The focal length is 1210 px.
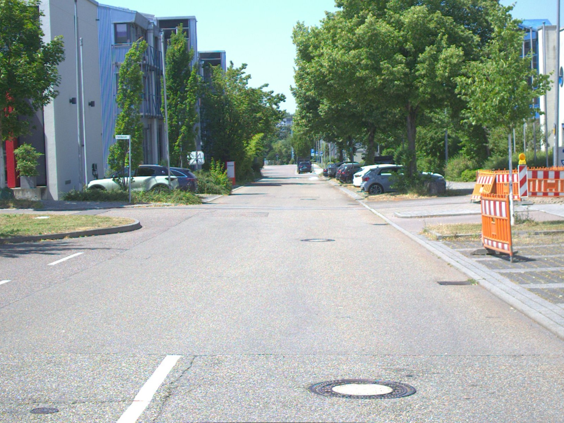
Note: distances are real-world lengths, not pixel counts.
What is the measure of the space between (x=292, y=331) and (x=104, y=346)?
211cm

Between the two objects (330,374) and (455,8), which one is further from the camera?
(455,8)

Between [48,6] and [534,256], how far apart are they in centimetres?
3029

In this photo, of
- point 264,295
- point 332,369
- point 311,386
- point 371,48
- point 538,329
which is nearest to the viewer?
point 311,386

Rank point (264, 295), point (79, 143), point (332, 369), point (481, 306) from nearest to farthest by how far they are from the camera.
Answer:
point (332, 369)
point (481, 306)
point (264, 295)
point (79, 143)

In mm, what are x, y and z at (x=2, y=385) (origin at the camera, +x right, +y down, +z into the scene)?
(-2096, 1296, 9051)

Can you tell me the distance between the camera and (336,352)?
1070 cm

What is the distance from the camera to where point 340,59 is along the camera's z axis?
168ft

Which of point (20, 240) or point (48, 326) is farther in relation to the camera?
point (20, 240)

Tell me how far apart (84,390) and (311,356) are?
2.45 metres

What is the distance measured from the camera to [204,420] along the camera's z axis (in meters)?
7.73

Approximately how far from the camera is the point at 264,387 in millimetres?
9037

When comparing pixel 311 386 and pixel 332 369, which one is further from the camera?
pixel 332 369

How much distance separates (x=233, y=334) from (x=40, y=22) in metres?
37.0

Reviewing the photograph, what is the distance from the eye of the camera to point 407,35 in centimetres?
5044

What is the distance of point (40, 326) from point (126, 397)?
416 cm

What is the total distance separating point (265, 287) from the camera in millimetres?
16767

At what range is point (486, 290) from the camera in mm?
16180

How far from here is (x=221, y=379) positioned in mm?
9310

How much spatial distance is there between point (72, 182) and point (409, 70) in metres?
15.2

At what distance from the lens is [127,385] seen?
9.03 metres

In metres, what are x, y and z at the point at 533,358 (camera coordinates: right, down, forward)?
(2.18, 1.26, 10.50)

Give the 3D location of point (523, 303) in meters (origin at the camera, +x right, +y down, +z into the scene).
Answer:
(2.85, 1.08, 14.31)
